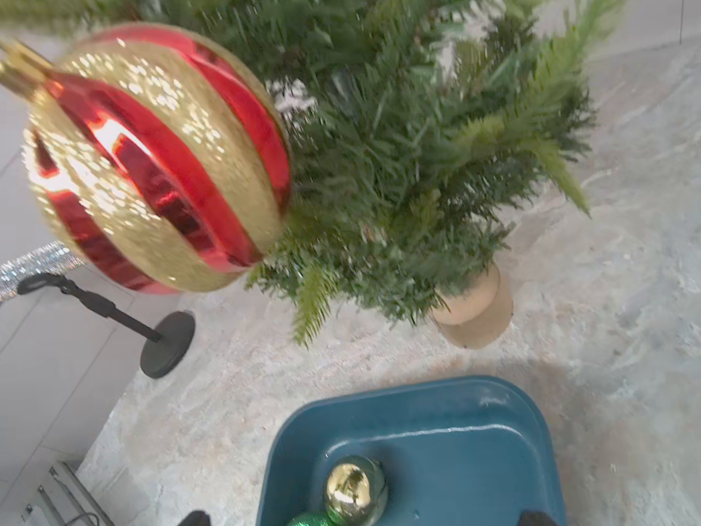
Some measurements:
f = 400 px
1. What's the range from the camera to point x=245, y=362? I need it in metres. Leave out the unit.
0.568
2. Distance of point x=228, y=8 from the lens? I need it in metres. Leave out the unit.
0.185
3. Is point x=641, y=471 less than 0.56 m out from the lens? True or false?
True
4. I want to know how far point x=209, y=325 is from point x=641, y=471. I need it in metres. Leave out the unit.
0.596
5. How far is point x=667, y=143 from me, looking through this camera? I need it in metres. Leave out the unit.
0.392
6. how far is point x=473, y=437 from point x=228, y=8 in real life
I need it in metres. Leave out the unit.
0.332
7. How far apart are point x=667, y=143 and point x=426, y=76 in real space, point to point? I need it in metres. Leave out the unit.
0.343
8. Check which of point x=426, y=76 and point x=209, y=325 is farther from the camera.
point x=209, y=325
